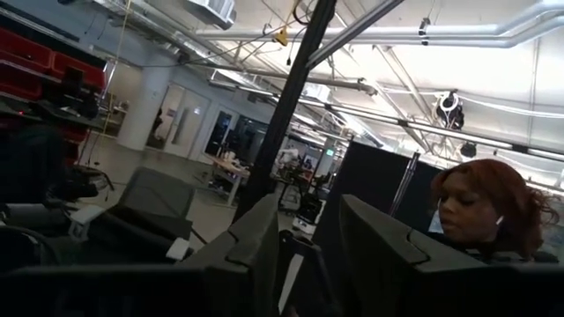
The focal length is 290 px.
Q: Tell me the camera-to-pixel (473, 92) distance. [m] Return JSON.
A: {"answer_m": 3.92}
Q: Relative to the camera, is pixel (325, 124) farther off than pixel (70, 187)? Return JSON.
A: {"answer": true}
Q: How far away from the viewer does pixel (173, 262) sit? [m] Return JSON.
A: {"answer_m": 1.71}
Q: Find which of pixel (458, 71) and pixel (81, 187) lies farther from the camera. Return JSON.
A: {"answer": "pixel (458, 71)"}
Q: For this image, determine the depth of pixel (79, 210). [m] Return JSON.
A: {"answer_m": 1.81}
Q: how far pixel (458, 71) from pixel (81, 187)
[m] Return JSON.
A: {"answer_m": 4.38}
